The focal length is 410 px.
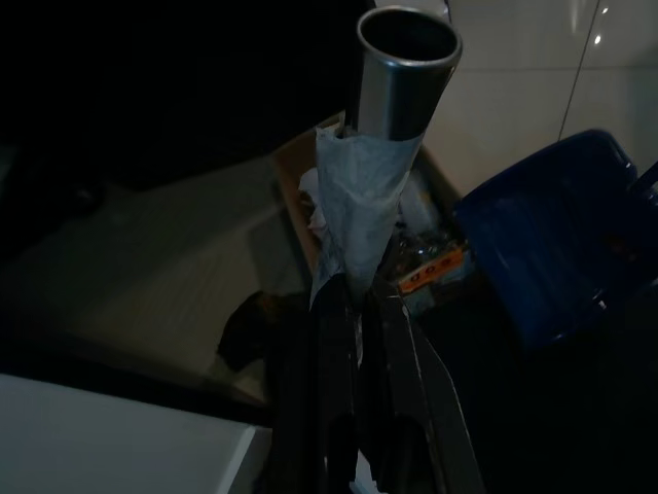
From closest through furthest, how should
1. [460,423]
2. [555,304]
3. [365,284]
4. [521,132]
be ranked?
[460,423]
[365,284]
[555,304]
[521,132]

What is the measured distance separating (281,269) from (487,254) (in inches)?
16.50

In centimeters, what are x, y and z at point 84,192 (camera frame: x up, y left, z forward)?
(15.2, 66.2, 110.4)

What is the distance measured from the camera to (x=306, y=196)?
80.6 centimetres

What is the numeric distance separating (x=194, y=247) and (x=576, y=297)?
770 mm

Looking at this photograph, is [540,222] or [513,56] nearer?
[540,222]

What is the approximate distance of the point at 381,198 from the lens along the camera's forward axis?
0.07 metres

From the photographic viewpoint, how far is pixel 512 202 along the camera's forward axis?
1.950 feet

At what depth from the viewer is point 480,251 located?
1.878ft

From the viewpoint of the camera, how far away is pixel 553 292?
1.923 ft

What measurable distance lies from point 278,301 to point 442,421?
0.70 m

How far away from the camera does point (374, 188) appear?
2.90 inches

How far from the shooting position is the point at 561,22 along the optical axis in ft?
2.94

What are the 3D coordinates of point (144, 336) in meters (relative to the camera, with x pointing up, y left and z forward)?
(-0.190, 0.402, 0.891)

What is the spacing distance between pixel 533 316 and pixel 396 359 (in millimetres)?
573

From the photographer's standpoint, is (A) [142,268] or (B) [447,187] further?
(A) [142,268]

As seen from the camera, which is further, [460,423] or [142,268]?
[142,268]

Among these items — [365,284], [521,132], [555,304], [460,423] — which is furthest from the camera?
[521,132]

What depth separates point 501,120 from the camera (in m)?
0.84

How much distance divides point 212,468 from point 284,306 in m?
0.28

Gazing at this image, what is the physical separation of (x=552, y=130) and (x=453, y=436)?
880 mm

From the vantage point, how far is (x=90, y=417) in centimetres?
45.5

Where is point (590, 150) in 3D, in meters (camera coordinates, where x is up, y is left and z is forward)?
(0.135, -0.359, 0.557)
